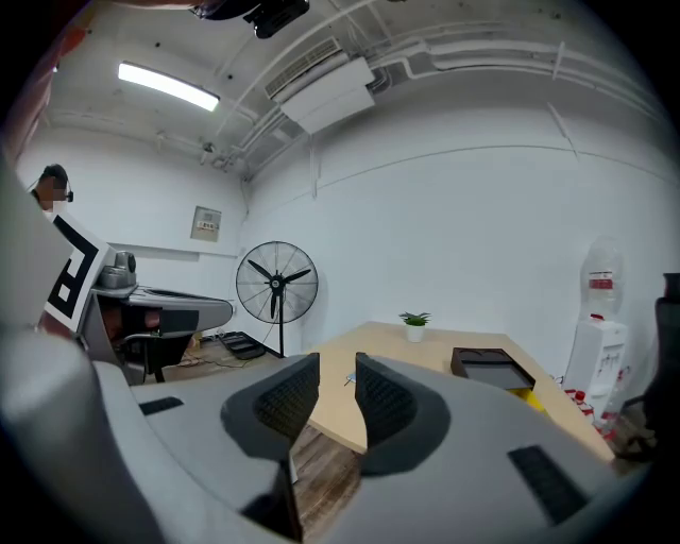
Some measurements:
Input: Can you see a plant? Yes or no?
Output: Yes
